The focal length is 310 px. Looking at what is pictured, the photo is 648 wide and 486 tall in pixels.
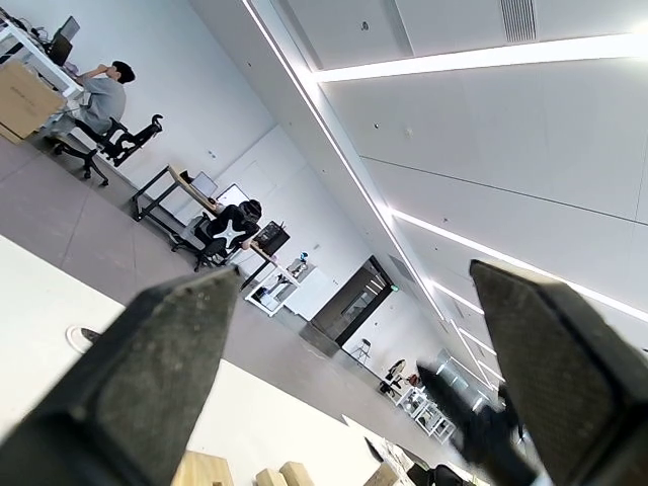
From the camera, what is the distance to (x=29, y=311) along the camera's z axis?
1.085 feet

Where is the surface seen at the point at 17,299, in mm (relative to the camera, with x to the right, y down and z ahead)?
(-352, 44, 329)

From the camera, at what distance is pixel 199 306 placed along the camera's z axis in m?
0.069

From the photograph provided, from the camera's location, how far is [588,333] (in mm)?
56

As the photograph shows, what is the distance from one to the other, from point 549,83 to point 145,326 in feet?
7.225

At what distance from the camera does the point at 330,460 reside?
61.8 cm

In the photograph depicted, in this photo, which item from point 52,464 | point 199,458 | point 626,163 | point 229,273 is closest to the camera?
point 52,464

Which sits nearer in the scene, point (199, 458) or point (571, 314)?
point (571, 314)

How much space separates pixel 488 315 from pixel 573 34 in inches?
76.53

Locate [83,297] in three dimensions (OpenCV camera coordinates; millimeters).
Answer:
(-352, 52, 416)

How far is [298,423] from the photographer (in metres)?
0.631

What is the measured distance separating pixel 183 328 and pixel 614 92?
212.4 centimetres

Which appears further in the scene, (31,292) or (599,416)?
(31,292)

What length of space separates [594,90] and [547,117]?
0.296m

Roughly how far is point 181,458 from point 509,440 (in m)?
0.334

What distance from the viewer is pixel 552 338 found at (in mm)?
61

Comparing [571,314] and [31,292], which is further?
[31,292]

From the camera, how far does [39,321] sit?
33.2cm

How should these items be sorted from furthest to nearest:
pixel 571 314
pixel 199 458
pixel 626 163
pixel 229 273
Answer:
pixel 626 163, pixel 199 458, pixel 229 273, pixel 571 314

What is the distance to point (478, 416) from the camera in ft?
1.005

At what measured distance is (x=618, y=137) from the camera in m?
1.613

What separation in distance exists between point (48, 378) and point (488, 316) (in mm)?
392

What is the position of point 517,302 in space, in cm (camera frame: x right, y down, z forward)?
(4.1, 1.0, 7.2)
